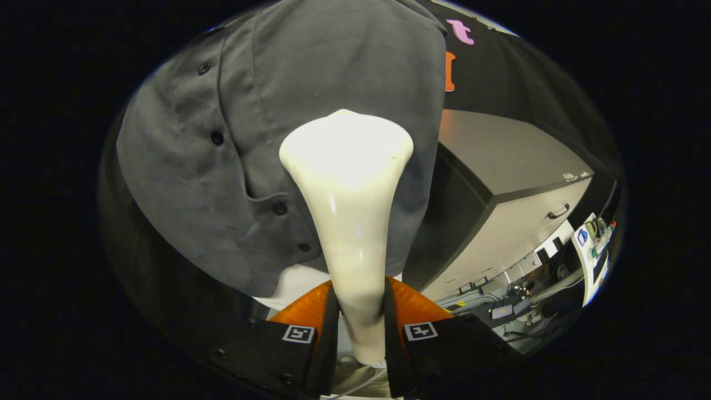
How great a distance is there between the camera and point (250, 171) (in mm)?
157

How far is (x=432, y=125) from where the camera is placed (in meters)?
0.146

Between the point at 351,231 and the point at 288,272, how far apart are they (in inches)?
9.03

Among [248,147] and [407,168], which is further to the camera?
[407,168]

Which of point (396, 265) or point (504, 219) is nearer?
point (504, 219)

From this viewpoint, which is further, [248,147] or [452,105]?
[452,105]

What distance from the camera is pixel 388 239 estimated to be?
26.0 cm

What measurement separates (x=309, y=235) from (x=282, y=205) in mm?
59

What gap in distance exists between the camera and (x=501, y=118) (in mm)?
348

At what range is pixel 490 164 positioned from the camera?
17.7 centimetres

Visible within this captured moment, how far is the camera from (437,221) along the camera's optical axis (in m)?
0.257

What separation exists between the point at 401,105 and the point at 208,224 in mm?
282

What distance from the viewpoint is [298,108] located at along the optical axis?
131 mm

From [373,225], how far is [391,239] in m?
0.151

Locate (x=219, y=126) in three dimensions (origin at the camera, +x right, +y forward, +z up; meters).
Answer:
(-0.132, 0.115, 0.087)

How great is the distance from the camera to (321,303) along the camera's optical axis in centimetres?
10.2

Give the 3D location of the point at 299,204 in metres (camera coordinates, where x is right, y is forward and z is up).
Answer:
(-0.068, 0.196, 0.003)

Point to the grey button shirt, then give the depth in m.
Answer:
(233, 139), 0.130 m

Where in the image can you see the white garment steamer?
(349, 211)
